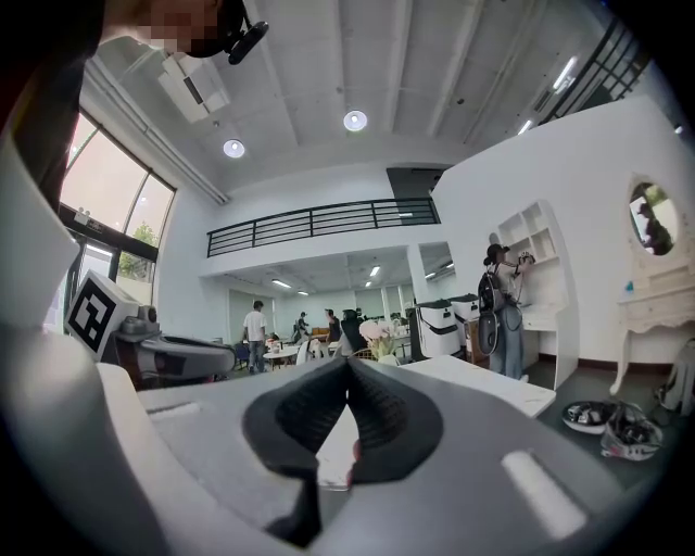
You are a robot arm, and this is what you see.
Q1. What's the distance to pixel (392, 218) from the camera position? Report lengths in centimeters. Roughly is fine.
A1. 395 cm or so.

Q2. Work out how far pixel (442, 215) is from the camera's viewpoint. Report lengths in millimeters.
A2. Looks like 3486 mm.

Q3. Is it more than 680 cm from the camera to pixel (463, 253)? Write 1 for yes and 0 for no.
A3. 0

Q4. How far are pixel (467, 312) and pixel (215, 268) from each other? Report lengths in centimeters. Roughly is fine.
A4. Roughly 561 cm in a straight line.

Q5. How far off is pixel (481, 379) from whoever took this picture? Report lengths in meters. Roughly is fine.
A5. Looks like 0.52 m.

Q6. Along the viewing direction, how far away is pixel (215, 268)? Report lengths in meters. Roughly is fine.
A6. Maybe 3.56 m.

